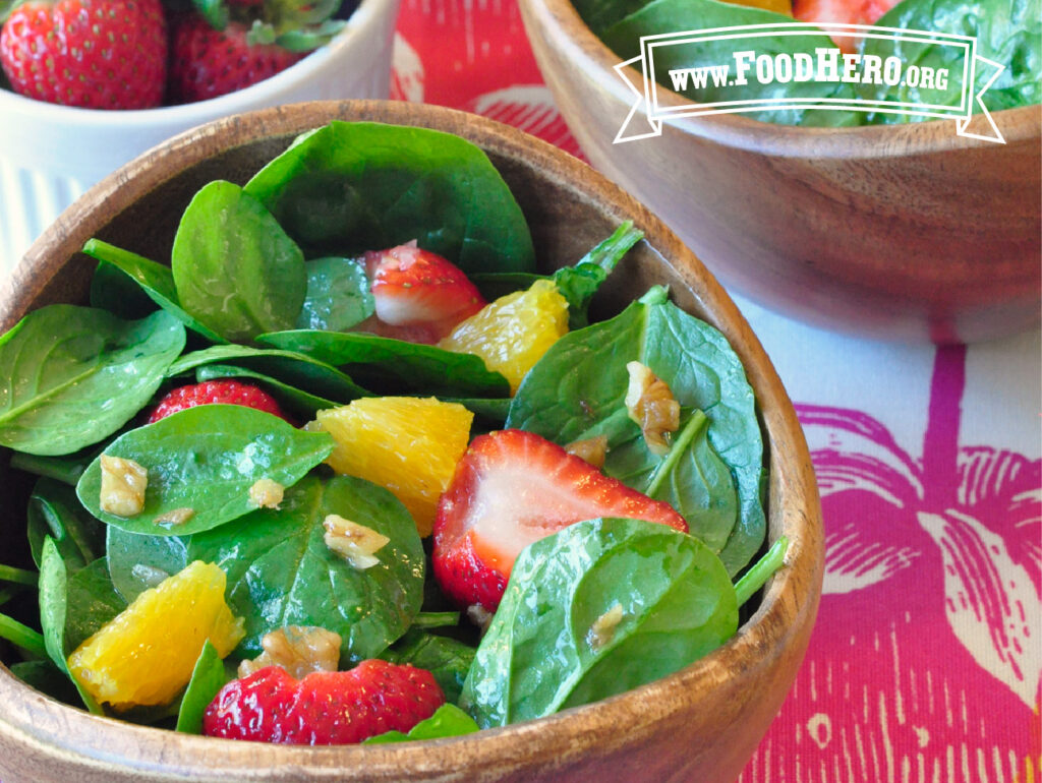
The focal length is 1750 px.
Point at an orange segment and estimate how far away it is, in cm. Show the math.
Location: (158, 640)
Edges: (87, 689), (224, 588)
Span in pixels = √((224 − 87)² + (689 − 588)²) = 170 px
Physical span ≈ 2.7 cm
Depth = focal length × physical span / span in pixels = 1750 × 2.7 / 170 = 27.8 cm
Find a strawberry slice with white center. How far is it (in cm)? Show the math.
Location: (521, 509)
Edges: (436, 542), (617, 480)
Span in pixels = √((617 − 436)² + (542 − 480)²) = 191 px
Physical span ≈ 3.3 cm
Depth = focal length × physical span / span in pixels = 1750 × 3.3 / 191 = 30.2 cm
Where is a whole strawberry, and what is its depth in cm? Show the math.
Location: (323, 705)
Edges: (205, 715), (444, 695)
Span in pixels = √((444 − 205)² + (715 − 695)²) = 240 px
Physical span ≈ 3.6 cm
Depth = focal length × physical span / span in pixels = 1750 × 3.6 / 240 = 26.2 cm
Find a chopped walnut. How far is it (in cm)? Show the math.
Location: (296, 651)
Edges: (239, 664), (339, 646)
Span in pixels = √((339 − 239)² + (664 − 646)²) = 102 px
Physical span ≈ 1.6 cm
Depth = focal length × physical span / span in pixels = 1750 × 1.6 / 102 = 27.5 cm
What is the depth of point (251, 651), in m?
0.28
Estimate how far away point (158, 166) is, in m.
0.32
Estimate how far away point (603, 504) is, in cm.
29.7
